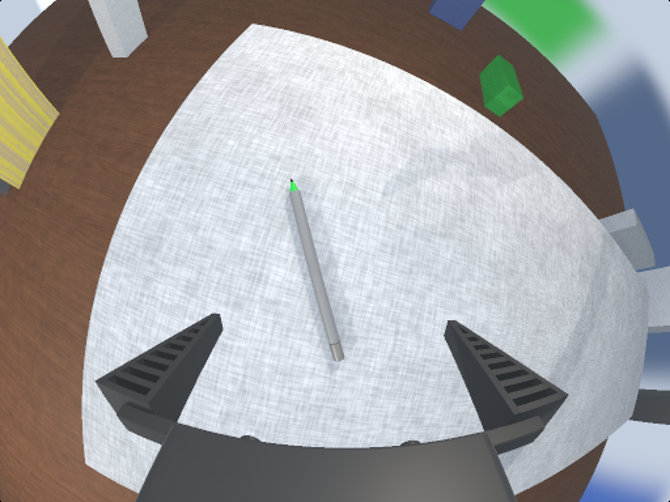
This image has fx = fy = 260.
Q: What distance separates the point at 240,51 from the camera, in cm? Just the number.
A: 21.3
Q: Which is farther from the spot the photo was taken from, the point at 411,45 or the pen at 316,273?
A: point at 411,45
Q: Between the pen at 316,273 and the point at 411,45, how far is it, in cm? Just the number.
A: 192.0
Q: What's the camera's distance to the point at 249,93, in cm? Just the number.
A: 20.6
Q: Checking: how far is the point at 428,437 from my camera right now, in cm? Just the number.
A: 18.6
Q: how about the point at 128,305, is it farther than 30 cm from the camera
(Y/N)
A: N
